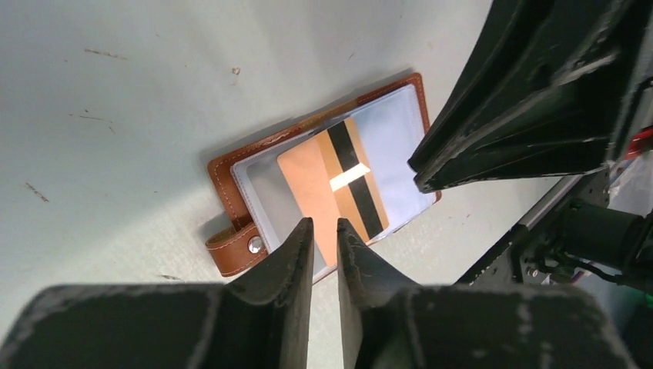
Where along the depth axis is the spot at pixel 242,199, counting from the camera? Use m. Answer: 0.181
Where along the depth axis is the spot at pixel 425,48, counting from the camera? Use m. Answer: 0.236
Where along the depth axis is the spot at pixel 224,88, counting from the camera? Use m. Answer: 0.172
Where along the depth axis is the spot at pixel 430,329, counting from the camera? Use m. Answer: 0.031
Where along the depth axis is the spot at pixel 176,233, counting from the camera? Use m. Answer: 0.175
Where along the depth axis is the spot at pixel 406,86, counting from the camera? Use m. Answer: 0.221
